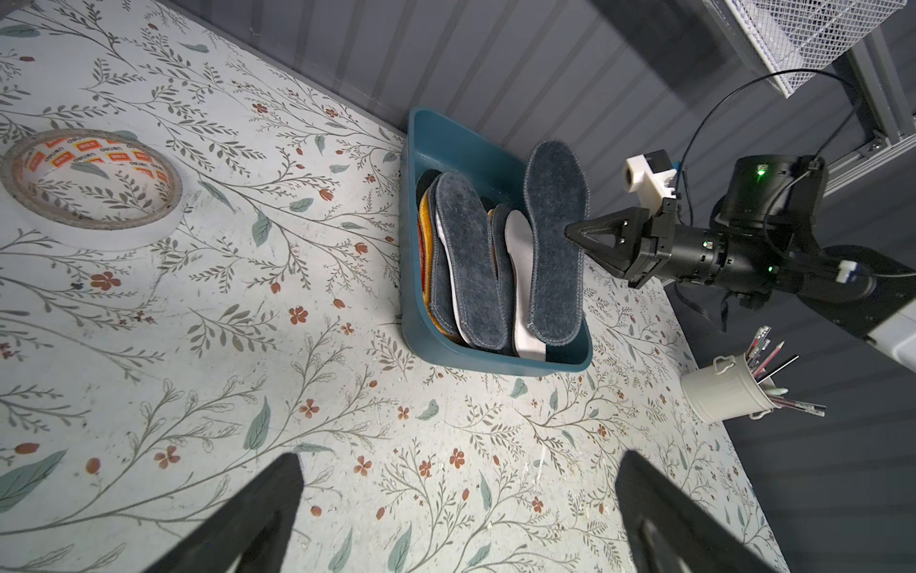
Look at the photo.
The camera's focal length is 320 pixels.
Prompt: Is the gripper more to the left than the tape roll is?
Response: no

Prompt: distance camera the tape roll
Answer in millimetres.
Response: Roughly 250 mm from the viewpoint.

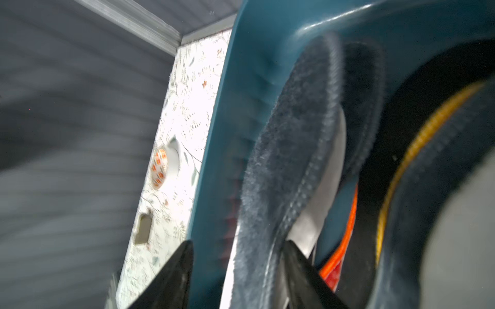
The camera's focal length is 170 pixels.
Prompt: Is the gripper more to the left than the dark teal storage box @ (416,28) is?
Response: yes

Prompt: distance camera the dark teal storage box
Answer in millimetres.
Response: Roughly 120 mm from the viewpoint.

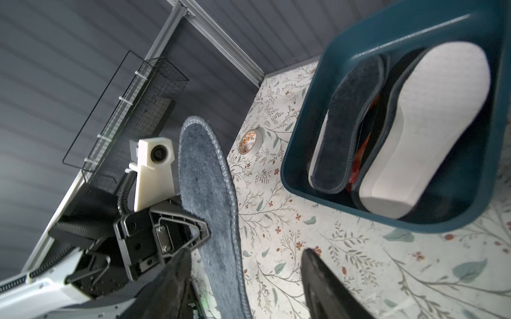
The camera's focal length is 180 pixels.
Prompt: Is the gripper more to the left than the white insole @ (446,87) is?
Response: yes

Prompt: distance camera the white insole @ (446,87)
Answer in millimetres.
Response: Roughly 230 mm from the viewpoint.

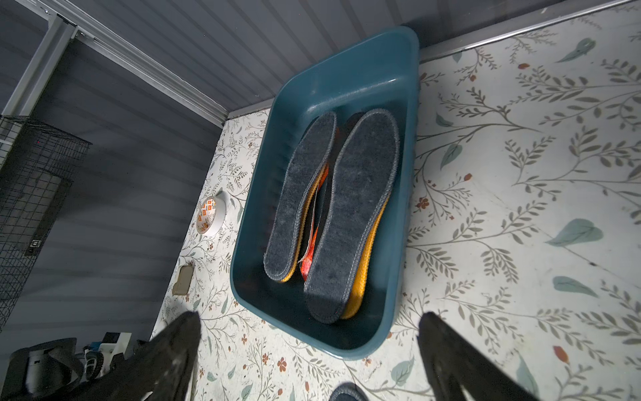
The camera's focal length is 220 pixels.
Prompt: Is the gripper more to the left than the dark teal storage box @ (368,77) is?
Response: yes

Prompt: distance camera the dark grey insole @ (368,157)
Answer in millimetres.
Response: Roughly 285 mm from the viewpoint.

